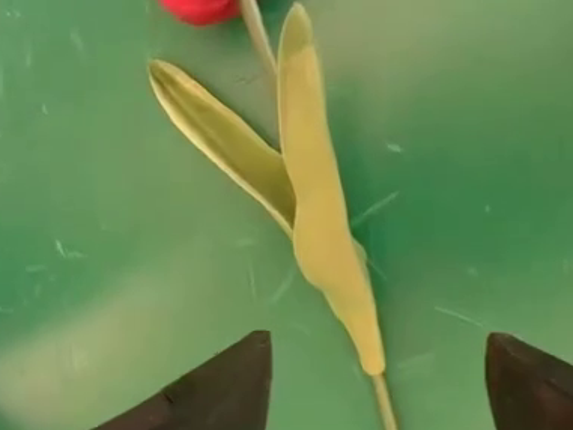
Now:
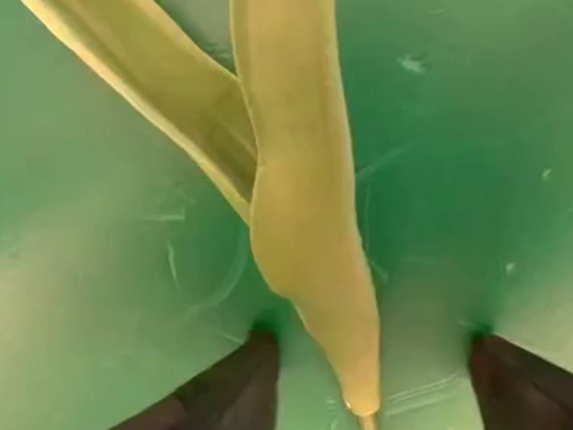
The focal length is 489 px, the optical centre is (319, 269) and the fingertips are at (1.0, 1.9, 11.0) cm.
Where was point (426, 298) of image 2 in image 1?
[417, 291]
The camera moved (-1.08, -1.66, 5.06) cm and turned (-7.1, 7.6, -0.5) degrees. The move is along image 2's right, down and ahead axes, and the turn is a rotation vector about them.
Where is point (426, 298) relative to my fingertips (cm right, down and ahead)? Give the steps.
Match in image 1: (417, 291)
Lens distortion: small
With the camera's turn undone = (417, 291) rotated by (7.1, -7.6, 0.5) degrees = (351, 231)
Parallax in x = 351 − 426 = -75 px
Pixels from centre = 351 − 319 = 32 px
Depth = (focal length × move right − pixels from centre × move ahead) / parallax = (489 × (-1.08) − 32 × 5.06) / (-75) = (-528.12 − 161.92) / (-75) = -690.04 / (-75) = 9.2 cm
Right of the camera = (x − centre x) × depth / focal length = (426 − 319) × 9.2 / 489 = 2.0 cm
Down from the camera = (y − centre y) × depth / focal length = (298 − 269) × 9.2 / 489 = 0.5 cm
From the fingertips = (right, down, depth) − fingertips = (2.0, 0.5, 9.2) − (1.0, 1.9, 11.0) = (1.0, -1.4, -1.8) cm
Is that point where the fingertips would close? no
